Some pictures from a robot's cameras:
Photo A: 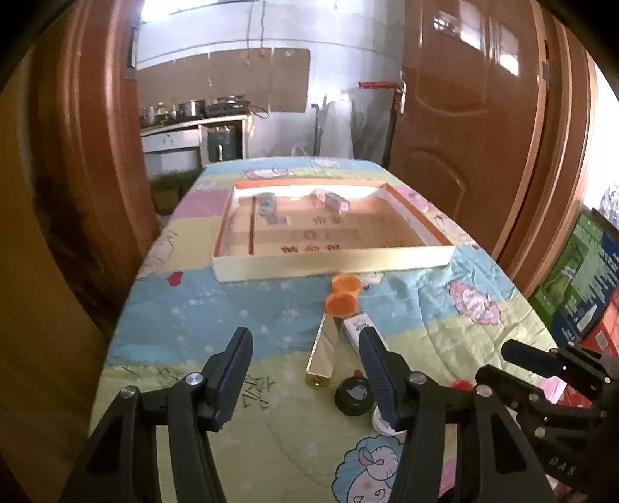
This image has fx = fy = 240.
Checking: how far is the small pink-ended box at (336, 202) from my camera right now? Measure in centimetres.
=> 36.8
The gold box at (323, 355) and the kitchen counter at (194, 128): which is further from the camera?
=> kitchen counter
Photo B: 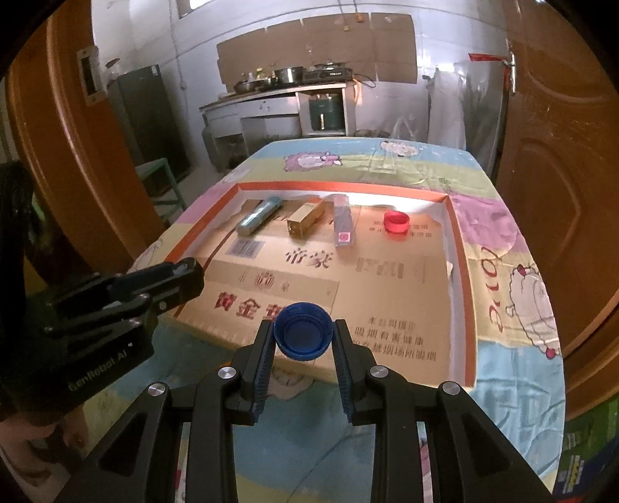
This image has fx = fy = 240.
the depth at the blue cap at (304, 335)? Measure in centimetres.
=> 11.3
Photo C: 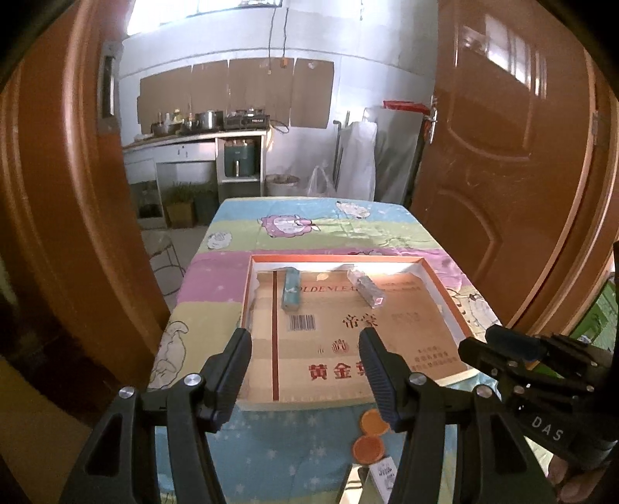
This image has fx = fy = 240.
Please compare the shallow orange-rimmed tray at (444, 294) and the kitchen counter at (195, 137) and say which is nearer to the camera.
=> shallow orange-rimmed tray
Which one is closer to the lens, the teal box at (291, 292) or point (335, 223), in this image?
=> teal box at (291, 292)
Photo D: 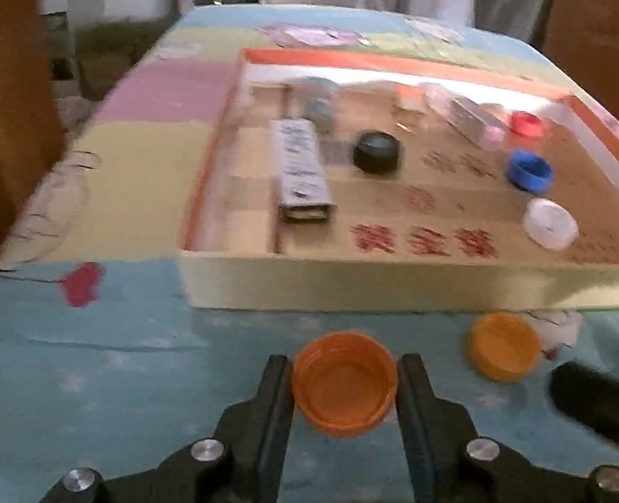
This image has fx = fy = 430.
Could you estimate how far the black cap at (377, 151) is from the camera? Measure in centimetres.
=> 24.2
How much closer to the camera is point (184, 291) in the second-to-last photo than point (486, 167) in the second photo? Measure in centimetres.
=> 61.8
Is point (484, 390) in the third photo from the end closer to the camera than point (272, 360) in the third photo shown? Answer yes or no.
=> Yes
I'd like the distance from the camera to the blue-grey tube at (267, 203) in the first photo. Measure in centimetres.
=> 36.0
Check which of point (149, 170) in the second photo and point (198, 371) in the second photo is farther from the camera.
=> point (149, 170) in the second photo
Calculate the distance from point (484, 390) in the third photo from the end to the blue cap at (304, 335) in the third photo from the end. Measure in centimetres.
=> 14.8
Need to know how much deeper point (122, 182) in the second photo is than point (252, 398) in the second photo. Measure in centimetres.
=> 19.0
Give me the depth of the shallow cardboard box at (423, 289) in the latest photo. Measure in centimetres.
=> 17.1
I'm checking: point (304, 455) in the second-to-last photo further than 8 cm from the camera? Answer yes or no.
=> Yes
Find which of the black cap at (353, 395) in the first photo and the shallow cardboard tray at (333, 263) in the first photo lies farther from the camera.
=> shallow cardboard tray
